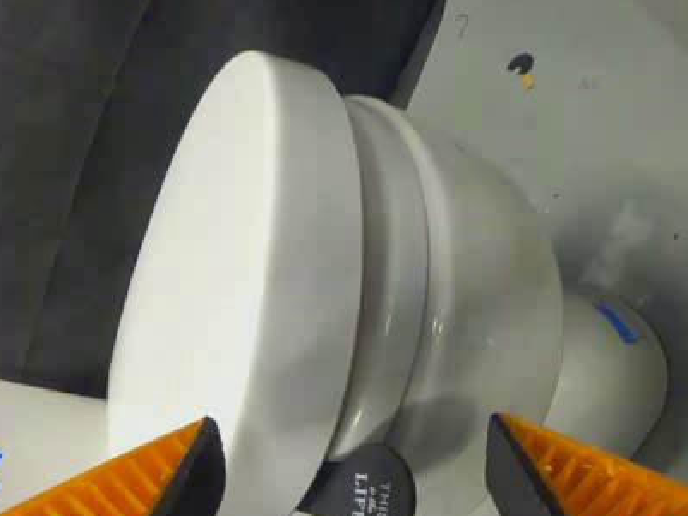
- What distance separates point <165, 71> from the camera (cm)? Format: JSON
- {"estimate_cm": 99.1}
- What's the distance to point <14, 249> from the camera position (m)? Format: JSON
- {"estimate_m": 0.991}
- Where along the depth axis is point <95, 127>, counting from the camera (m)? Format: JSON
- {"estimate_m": 0.977}
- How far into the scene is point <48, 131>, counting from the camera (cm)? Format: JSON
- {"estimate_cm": 94.3}
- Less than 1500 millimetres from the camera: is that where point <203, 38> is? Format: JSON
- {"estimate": true}
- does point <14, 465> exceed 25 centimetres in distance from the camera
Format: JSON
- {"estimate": true}
